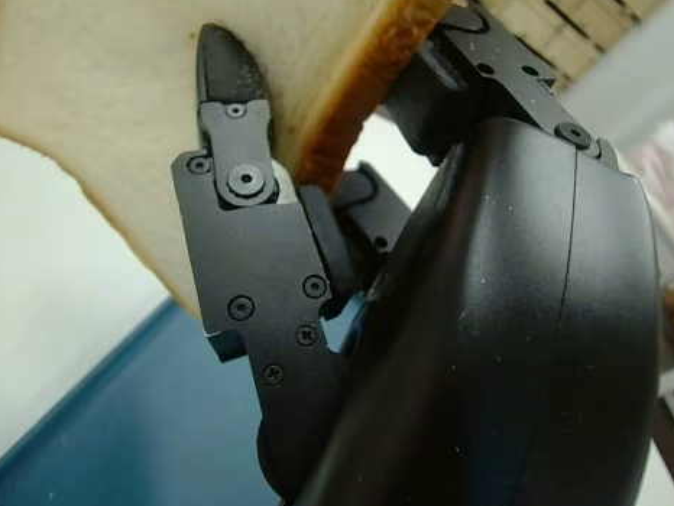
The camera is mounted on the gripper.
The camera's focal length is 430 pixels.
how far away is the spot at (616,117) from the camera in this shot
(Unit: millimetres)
3493 millimetres.
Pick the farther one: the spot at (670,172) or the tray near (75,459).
The spot at (670,172).
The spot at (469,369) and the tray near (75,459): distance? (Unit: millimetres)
200 millimetres.
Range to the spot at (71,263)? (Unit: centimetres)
23.5 centimetres.
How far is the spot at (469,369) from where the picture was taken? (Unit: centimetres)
5.6 centimetres.
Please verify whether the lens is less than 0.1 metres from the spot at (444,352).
Yes.
